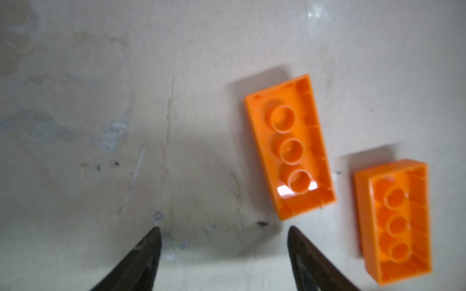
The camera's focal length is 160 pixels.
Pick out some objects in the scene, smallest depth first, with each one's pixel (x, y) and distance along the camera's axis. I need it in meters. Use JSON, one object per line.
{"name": "orange toy brick", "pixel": [285, 126], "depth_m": 0.085}
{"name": "orange toy brick", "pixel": [392, 199], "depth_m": 0.093}

